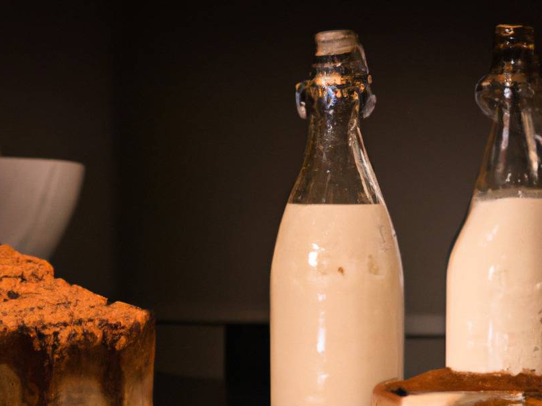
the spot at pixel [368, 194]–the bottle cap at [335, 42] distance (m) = 0.10
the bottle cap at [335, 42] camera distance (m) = 0.90
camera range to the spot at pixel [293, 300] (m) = 0.93
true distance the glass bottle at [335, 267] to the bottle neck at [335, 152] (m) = 0.07
